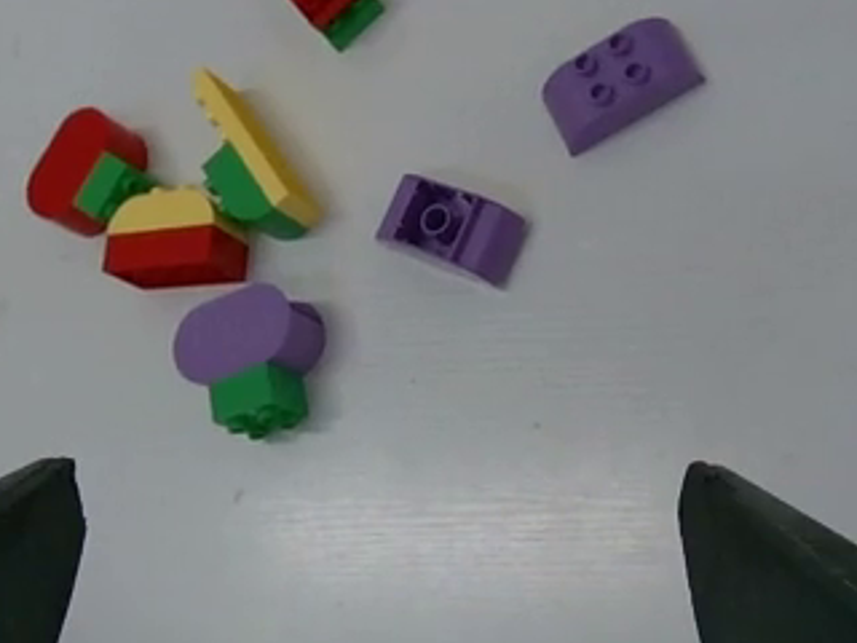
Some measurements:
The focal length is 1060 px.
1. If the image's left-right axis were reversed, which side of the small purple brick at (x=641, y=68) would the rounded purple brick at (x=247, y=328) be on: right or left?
Right
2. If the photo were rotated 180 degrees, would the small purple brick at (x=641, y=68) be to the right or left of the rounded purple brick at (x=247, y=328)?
Left
